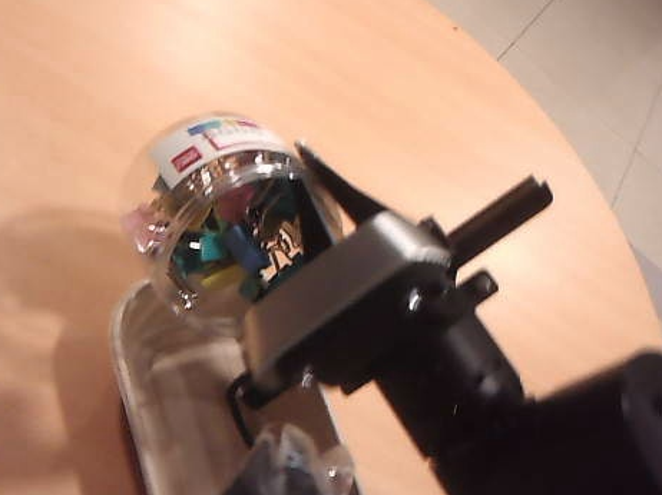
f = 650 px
I need the distance from the fingertips to the beige box at (166, 415). Give it in centimetres. Digits only.
Answer:
31.8
so is the jar at (211, 199) left of the tool tip or what
Reply YES or NO.
Answer:
YES
How far off is the jar at (211, 199) from whoever took this picture in centimetres? Digits only.
Answer:
29.9
